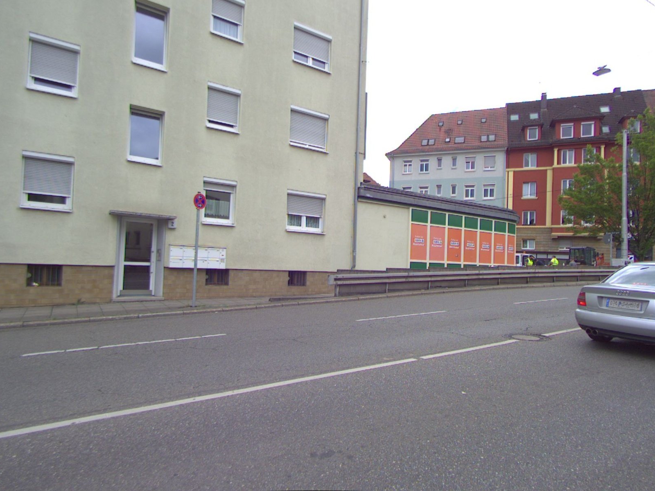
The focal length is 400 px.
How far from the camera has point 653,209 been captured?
25.7 m

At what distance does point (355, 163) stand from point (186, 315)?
9129 mm

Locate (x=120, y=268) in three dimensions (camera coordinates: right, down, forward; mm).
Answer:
(-6832, 728, 13176)

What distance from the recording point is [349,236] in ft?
51.2

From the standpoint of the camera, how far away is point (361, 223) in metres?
16.1

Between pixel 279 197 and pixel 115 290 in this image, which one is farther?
pixel 279 197

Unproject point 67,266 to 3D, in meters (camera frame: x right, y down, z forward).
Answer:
(-6.86, 0.54, 10.48)

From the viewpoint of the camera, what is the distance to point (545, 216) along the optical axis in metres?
47.2

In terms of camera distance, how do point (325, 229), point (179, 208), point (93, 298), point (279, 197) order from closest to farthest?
point (93, 298), point (179, 208), point (279, 197), point (325, 229)

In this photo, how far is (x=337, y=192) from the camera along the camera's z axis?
50.4ft

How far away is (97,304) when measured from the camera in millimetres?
10185

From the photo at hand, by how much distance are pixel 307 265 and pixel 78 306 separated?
7243 mm

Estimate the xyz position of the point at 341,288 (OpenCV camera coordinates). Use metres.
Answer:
(0.46, 1.36, 13.23)

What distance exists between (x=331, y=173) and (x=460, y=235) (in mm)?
7710

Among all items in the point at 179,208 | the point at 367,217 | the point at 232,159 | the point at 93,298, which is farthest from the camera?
the point at 367,217

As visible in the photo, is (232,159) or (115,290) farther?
(232,159)

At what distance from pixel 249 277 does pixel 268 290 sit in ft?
2.82

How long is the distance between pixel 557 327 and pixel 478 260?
12.7 m

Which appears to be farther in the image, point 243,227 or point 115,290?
point 243,227

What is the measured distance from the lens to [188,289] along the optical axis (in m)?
12.4

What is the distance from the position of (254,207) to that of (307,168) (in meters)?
2.54

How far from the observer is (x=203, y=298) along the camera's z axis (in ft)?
38.4

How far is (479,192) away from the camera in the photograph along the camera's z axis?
49.8 m
